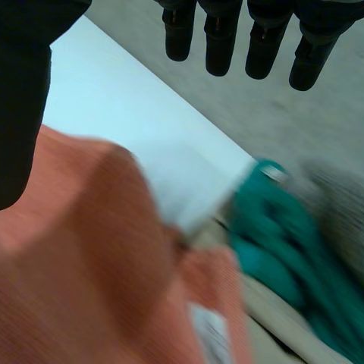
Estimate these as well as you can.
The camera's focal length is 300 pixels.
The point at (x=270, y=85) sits 22.4 in from the camera.
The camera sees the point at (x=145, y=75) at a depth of 22.9 in.
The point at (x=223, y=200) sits 19.4 in from the camera.
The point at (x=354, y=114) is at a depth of 21.5 in.
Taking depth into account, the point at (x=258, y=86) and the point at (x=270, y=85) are 0.8 in apart.
